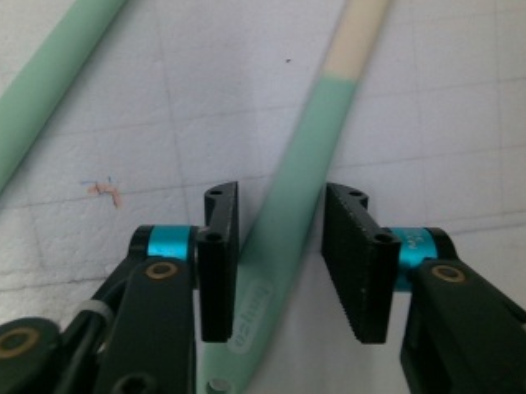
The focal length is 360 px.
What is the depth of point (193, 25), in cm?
10.1
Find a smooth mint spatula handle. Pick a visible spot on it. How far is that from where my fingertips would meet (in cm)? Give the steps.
Where the fingertips would meet: pixel (278, 219), depth ≈ 11.4 cm
Smooth mint spatula handle: pixel (286, 238), depth ≈ 10.7 cm
Forward = object depth - fingertip depth = 10.7 - 11.4 = -0.7 cm
Right of the fingertips ≈ 0.2 cm
Down from the fingertips ≈ 0.5 cm
Straight-line distance = √(forward² + right² + down²) = √((-0.7)² + 0.2² + 0.5²) = 0.9 cm
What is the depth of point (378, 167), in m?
0.11
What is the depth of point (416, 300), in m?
0.07
